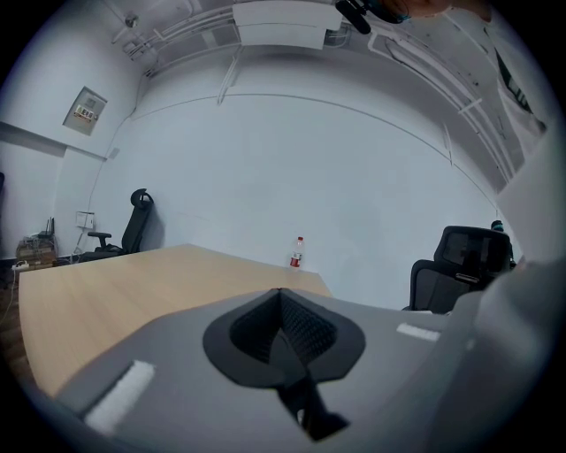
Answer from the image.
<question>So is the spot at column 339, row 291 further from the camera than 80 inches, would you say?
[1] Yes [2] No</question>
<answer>[2]</answer>
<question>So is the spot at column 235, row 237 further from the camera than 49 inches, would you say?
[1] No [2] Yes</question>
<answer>[1]</answer>
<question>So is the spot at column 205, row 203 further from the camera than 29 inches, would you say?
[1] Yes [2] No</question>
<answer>[1]</answer>
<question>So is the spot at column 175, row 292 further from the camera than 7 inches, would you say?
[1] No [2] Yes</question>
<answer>[2]</answer>
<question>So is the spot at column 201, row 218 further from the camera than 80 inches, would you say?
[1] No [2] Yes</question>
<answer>[1]</answer>
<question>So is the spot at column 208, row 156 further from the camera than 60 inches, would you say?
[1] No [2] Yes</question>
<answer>[1]</answer>
